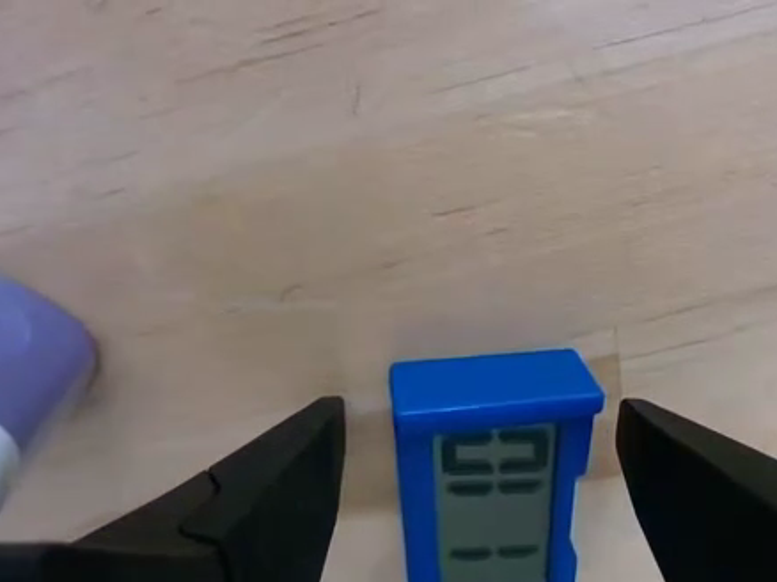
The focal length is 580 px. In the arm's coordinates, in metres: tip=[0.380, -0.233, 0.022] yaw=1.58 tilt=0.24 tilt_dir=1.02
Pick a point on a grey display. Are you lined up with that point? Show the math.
Grey display: pixel (495, 488)
Where the gripper would land: (479, 424)
Error right in the picture ≈ 0.000 m
Error up in the picture ≈ -0.006 m
Picture right, in the arm's axes = (cos(yaw), sin(yaw)) = (cos(1.58), sin(1.58)) = (-0.009, 1.000)
Picture up, in the arm's axes = (-sin(yaw), cos(yaw)) = (-1.000, -0.009)
Move = error right × picture right + error up × picture up = 0.000 × (-0.009, 1.000) + (-0.006) × (-1.000, -0.009) = (0.006, 0.000) m
Goal = tip + move = (0.380, -0.233) + (0.006, 0.000) = (0.386, -0.233) m
Distance to move = √(0.006² + 0.000²) = 0.006 m
Lined up (within 0.02 m)? 0.006 < 0.02, so yes
